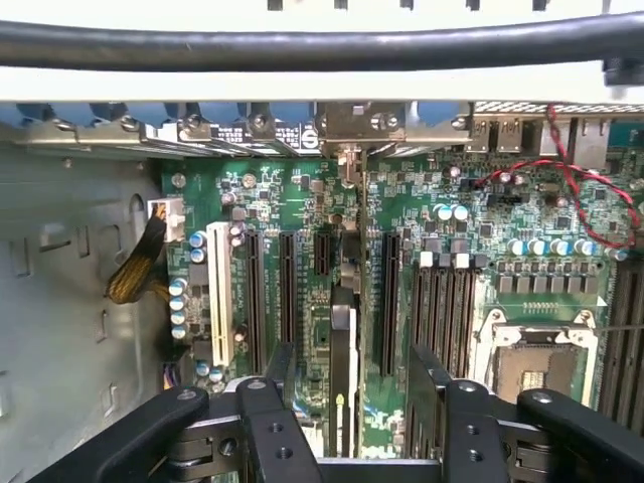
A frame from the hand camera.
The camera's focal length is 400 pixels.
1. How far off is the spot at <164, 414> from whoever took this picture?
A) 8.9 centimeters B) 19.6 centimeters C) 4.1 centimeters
A
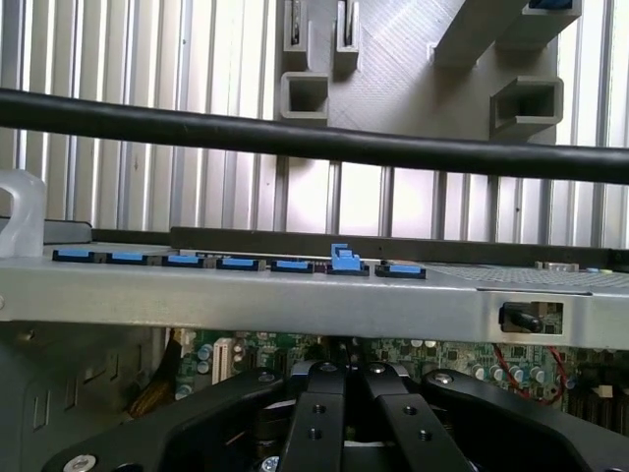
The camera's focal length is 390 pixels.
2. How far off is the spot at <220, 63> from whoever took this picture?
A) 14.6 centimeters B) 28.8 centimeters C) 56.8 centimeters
B
